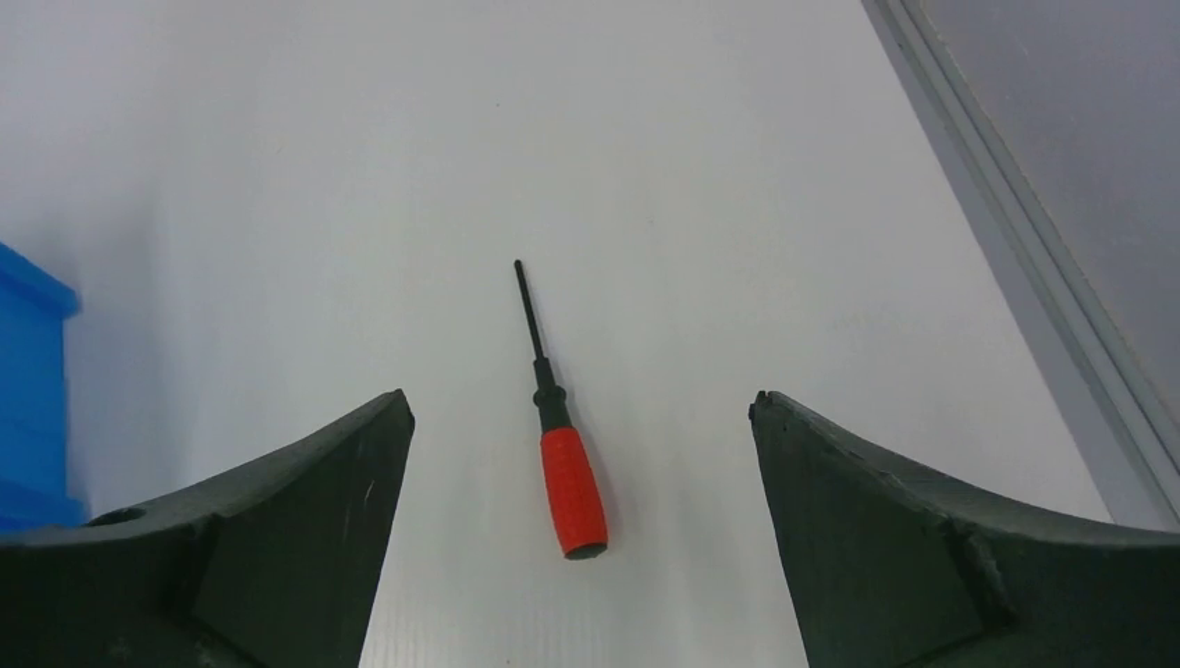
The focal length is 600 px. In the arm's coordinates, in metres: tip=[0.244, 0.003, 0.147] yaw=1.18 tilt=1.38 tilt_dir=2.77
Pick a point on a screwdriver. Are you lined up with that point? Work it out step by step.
Screwdriver: pixel (571, 487)
Spot straight below the gripper: (605, 514)
Offset right in the picture ≈ -0.014 m
Offset up in the picture ≈ 0.010 m
Picture right, in the arm's axes = (cos(yaw), sin(yaw)) = (cos(1.18), sin(1.18)) = (0.381, 0.925)
Picture up, in the arm's axes = (-sin(yaw), cos(yaw)) = (-0.925, 0.381)
Move = offset right · picture right + offset up · picture up = -0.014 · (0.381, 0.925) + 0.010 · (-0.925, 0.381) = (-0.015, -0.009) m
New position = tip + move = (0.244, 0.003) + (-0.015, -0.009) = (0.229, -0.006) m
Distance to move = √((-0.015)² + (-0.009)²) = 0.017 m
Lined up (within 0.02 m)? 0.017 < 0.02, so yes
